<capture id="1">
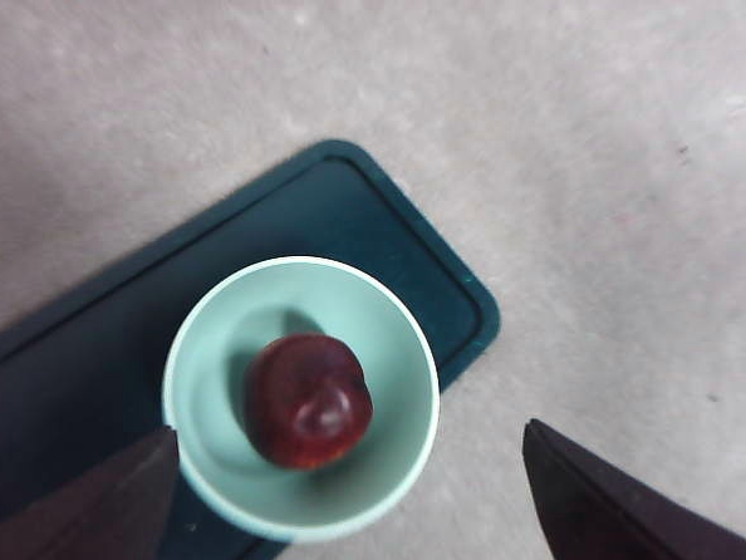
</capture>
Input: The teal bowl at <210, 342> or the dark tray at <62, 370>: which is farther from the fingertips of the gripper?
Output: dark tray
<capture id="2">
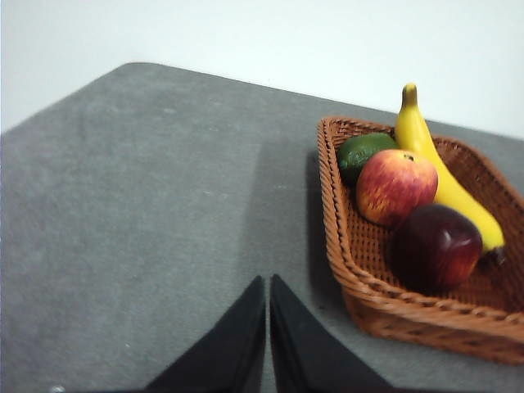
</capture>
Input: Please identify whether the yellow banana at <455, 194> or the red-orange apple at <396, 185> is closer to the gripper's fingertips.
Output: red-orange apple
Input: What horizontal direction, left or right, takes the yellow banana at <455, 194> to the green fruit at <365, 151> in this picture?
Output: left
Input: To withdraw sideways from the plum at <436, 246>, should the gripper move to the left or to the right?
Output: left
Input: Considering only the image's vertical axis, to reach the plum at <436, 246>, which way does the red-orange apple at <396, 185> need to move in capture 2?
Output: down
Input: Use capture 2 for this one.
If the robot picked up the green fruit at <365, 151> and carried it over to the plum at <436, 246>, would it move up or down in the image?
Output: down
